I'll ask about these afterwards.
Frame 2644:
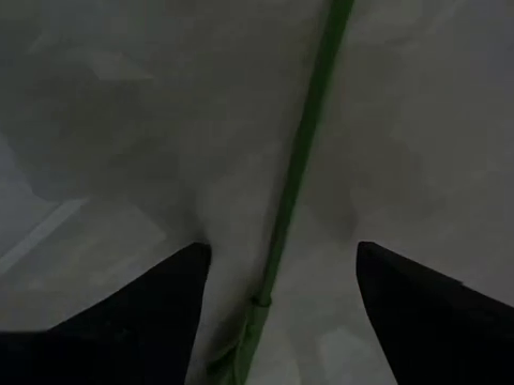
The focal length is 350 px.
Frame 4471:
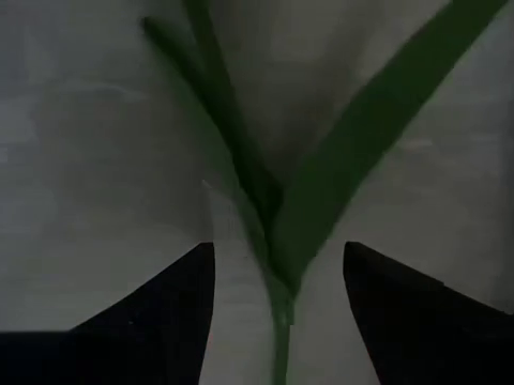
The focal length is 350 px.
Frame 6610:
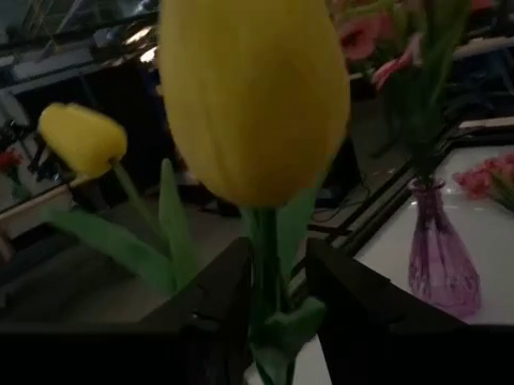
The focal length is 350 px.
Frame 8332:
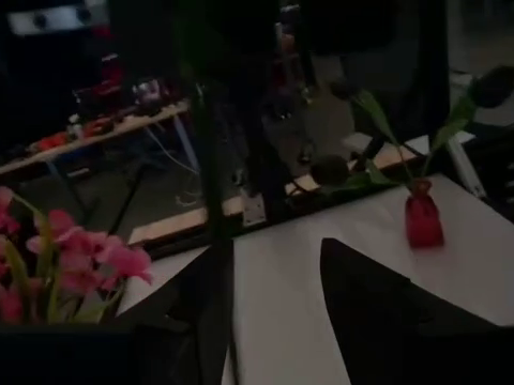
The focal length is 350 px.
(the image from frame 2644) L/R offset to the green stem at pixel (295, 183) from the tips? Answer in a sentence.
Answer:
The TCP must translate sideways to align with the green stem at pixel (295, 183), by 0.4 cm right.
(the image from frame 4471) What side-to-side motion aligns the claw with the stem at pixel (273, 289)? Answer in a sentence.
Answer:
Laterally, the stem at pixel (273, 289) lies away from the gripper tips by 0.1 cm left.
